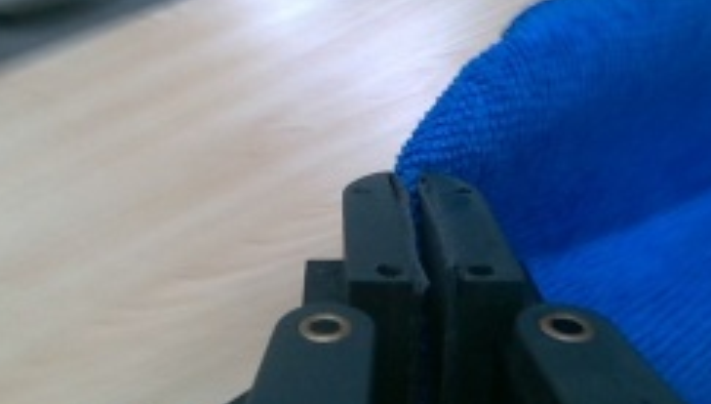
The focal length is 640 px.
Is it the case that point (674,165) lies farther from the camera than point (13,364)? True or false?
false
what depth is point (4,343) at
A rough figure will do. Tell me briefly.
24 cm, roughly.
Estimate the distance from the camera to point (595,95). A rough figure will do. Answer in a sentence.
It's 14 cm away.
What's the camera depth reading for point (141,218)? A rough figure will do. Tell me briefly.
28 cm from the camera.
